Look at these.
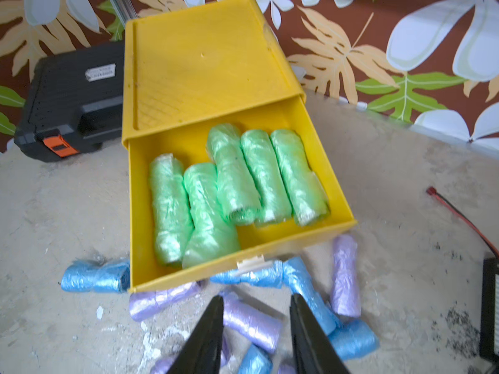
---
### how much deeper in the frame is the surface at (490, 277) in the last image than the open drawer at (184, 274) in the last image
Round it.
6 in

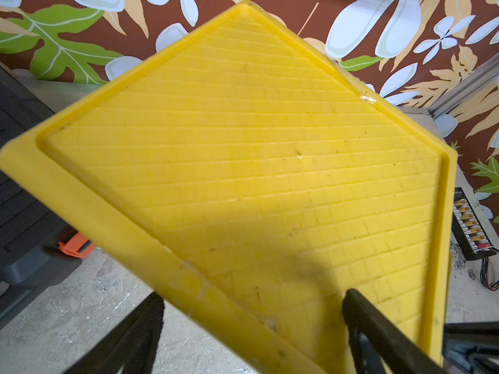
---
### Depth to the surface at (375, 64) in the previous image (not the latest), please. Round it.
17 in

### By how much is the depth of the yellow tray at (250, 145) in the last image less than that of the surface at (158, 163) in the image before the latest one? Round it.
4 in

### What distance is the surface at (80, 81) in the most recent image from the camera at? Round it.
15 in

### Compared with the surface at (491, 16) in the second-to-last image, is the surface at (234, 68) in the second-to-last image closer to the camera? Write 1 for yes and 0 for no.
1

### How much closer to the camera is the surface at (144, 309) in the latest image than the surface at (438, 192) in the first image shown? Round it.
12 in

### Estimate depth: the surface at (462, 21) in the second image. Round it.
15 in

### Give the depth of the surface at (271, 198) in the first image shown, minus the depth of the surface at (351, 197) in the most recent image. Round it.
3 in

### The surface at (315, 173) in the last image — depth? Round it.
5 in

